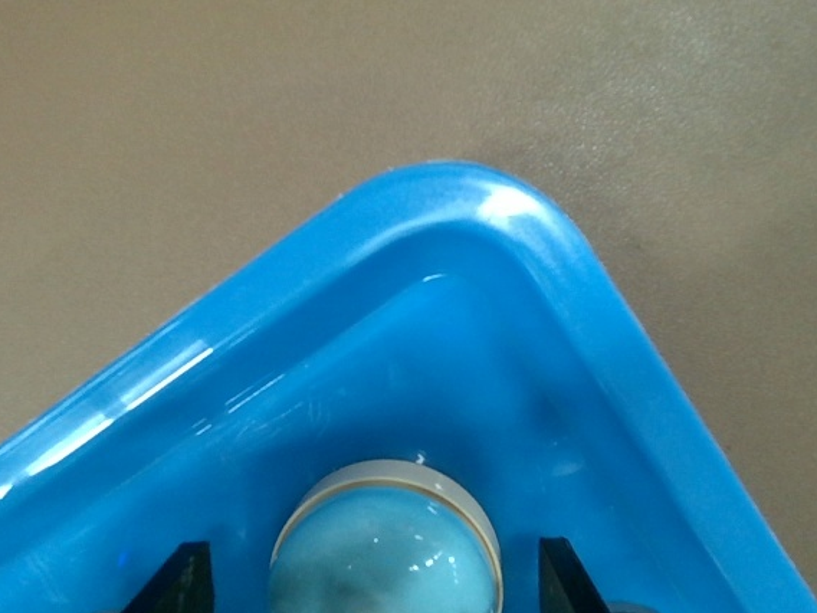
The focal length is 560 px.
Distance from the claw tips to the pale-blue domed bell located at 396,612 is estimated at 0.04 metres.
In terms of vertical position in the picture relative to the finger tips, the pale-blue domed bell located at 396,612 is further down.
